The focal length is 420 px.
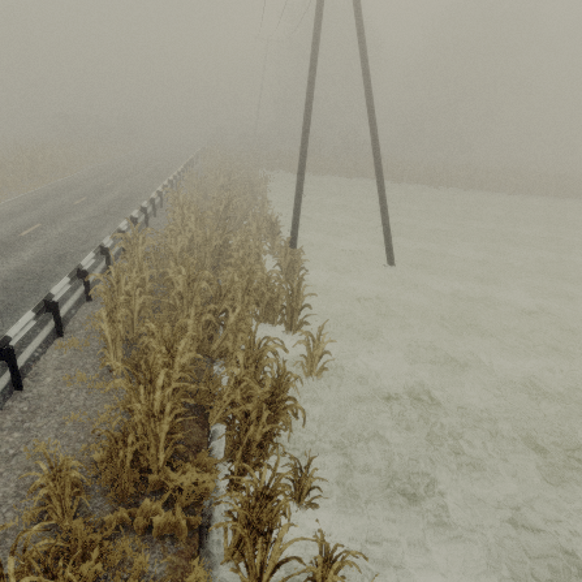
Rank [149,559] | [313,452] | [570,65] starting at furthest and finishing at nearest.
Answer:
[570,65], [313,452], [149,559]

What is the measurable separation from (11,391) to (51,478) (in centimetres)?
354

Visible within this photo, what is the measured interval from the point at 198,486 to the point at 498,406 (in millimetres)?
6851

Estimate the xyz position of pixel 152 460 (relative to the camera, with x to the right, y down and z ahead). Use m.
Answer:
(-1.95, 2.39, 5.52)

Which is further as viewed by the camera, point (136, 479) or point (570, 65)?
point (570, 65)

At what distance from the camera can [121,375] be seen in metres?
7.79

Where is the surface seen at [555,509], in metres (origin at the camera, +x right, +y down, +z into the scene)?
(4.12, 3.47, 6.62)

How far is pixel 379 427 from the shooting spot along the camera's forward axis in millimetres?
7970

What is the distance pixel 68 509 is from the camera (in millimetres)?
4577

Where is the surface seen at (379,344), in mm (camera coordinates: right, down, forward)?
(2299, 1470, 11181)

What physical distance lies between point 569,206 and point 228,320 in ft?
111

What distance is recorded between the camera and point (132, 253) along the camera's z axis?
11119 millimetres

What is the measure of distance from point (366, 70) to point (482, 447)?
38.3 ft

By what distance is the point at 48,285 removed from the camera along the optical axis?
36.0 feet

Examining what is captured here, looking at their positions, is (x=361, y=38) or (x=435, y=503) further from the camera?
(x=361, y=38)

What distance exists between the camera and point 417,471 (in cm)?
700

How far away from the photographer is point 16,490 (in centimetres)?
512

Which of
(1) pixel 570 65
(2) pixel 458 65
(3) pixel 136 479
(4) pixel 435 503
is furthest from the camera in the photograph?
(1) pixel 570 65

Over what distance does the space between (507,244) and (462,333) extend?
12248mm

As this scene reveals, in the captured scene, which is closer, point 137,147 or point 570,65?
point 137,147

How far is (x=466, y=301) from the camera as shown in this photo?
1470cm
